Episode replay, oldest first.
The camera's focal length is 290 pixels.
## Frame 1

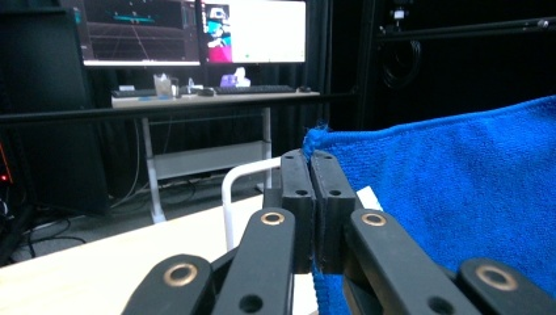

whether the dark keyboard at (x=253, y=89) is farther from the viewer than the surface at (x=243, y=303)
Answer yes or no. yes
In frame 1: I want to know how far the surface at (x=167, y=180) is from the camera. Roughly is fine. around 2.1m
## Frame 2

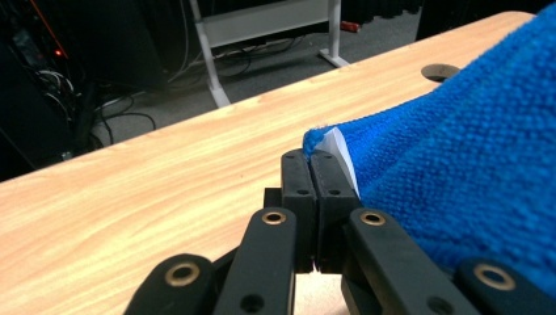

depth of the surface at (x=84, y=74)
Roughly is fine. around 1.5m
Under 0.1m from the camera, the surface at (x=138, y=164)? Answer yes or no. no
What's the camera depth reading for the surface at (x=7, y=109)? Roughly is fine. around 1.0m
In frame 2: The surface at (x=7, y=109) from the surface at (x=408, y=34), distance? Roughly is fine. around 2.2m
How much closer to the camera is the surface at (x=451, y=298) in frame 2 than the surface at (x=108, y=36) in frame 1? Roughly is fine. 1.3m
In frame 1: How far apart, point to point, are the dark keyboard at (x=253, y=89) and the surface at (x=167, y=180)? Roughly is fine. around 1.1m
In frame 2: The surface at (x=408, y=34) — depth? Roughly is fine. around 2.0m
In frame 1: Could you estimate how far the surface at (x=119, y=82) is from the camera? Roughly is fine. around 1.7m
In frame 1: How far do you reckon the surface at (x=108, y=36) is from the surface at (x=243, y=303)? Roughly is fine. around 1.6m
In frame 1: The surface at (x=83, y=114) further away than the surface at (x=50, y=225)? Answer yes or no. no
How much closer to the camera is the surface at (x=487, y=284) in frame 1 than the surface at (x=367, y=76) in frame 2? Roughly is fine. 0.3m
